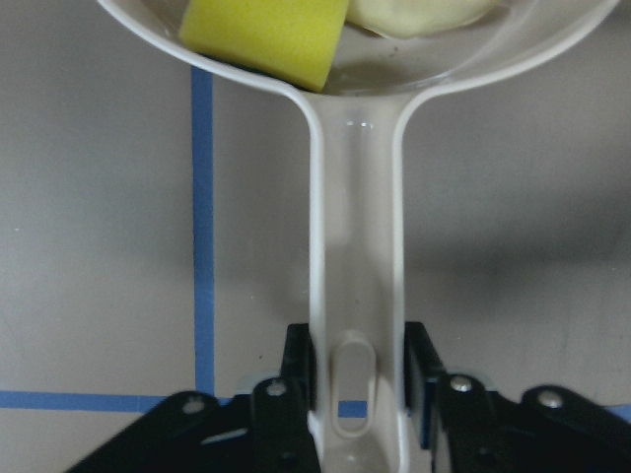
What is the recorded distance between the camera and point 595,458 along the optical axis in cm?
9.3

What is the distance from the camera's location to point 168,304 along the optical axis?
233 millimetres

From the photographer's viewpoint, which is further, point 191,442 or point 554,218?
point 554,218

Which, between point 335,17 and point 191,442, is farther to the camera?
point 335,17

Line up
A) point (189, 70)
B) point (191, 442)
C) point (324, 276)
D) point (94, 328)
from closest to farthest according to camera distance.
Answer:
1. point (191, 442)
2. point (324, 276)
3. point (189, 70)
4. point (94, 328)

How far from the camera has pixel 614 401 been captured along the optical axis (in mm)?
250

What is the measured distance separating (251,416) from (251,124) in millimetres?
149

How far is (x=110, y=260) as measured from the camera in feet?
0.747

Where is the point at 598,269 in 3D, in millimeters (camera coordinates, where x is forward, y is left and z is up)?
(236, -142, -18)

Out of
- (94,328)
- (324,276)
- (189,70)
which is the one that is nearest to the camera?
(324,276)

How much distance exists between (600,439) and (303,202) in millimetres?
159

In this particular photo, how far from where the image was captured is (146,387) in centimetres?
24.1

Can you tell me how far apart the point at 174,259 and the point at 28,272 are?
2.86 inches

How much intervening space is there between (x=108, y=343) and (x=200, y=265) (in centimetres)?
6.3

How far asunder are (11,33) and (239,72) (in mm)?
122

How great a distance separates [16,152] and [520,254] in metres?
0.250

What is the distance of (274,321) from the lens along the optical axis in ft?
0.774

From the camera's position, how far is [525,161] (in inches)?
8.84

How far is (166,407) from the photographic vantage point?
0.102 m

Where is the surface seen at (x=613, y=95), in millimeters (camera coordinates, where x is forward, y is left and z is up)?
(220, -139, 67)

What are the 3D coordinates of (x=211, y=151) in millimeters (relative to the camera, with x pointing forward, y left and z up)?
(219, 53, 40)

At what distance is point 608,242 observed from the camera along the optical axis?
0.234m

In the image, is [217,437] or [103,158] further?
[103,158]
